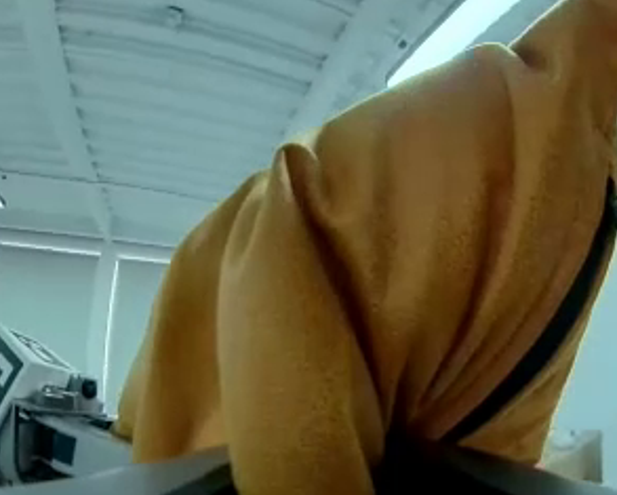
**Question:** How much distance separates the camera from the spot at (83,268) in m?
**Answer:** Roughly 3.81 m

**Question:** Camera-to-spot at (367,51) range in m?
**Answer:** Roughly 1.57 m

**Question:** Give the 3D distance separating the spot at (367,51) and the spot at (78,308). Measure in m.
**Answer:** Roughly 4.28 m

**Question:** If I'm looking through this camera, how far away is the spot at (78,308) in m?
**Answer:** Roughly 3.66 m

